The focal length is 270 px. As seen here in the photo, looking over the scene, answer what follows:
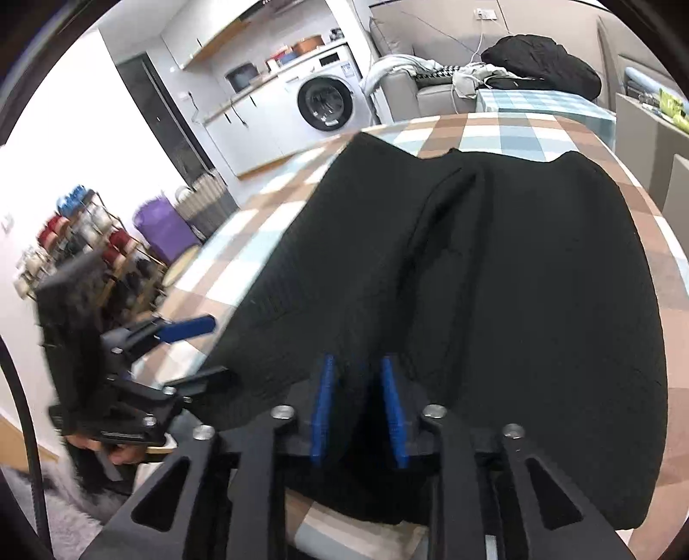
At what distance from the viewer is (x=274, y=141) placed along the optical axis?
7.211 feet

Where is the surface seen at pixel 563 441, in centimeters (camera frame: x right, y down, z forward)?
(10.5, 7.2, 8.9)

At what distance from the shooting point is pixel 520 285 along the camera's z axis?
15.3cm

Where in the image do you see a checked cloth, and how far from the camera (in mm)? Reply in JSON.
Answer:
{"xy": [495, 125], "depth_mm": 351}

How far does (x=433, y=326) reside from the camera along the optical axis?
156mm

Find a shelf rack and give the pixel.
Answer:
[78,241]

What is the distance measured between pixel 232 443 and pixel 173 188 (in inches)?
86.22

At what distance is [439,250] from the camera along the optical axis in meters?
0.188

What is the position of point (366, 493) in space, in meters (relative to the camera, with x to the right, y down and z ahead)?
(0.005, 0.098, 0.108)

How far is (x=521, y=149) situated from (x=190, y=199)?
1.683 m

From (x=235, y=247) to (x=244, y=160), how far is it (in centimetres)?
277.1

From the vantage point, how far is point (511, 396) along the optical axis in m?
0.117

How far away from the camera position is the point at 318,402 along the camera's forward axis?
0.079 metres

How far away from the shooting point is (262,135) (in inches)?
85.17

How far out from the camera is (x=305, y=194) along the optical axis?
0.399 m

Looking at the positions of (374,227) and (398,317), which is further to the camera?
(374,227)

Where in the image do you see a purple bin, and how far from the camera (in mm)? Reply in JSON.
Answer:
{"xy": [162, 224], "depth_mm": 1255}

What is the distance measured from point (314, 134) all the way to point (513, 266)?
2.404m

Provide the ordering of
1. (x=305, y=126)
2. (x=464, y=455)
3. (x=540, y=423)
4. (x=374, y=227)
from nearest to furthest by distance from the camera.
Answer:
(x=464, y=455) < (x=540, y=423) < (x=374, y=227) < (x=305, y=126)

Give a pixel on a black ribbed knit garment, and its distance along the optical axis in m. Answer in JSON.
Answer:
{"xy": [517, 280], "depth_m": 0.155}

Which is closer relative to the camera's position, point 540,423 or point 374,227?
point 540,423
